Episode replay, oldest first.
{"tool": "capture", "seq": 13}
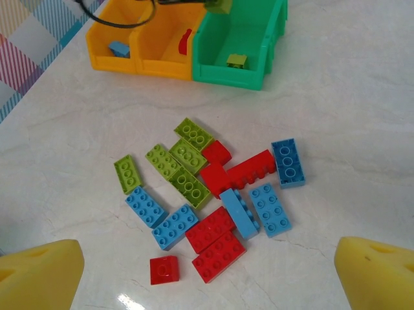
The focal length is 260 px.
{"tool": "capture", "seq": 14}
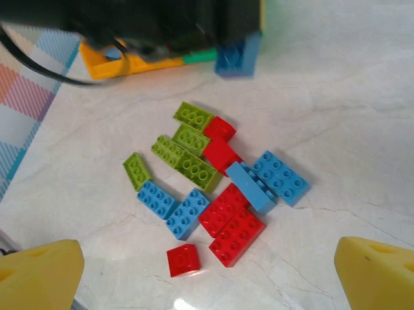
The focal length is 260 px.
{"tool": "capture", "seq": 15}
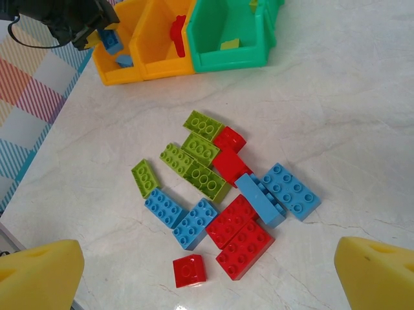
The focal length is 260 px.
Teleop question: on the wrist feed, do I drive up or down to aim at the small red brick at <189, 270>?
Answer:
down
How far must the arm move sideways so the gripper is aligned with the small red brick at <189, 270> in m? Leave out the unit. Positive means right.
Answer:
-0.020
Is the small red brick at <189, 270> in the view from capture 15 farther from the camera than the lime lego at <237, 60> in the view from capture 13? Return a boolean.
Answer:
False
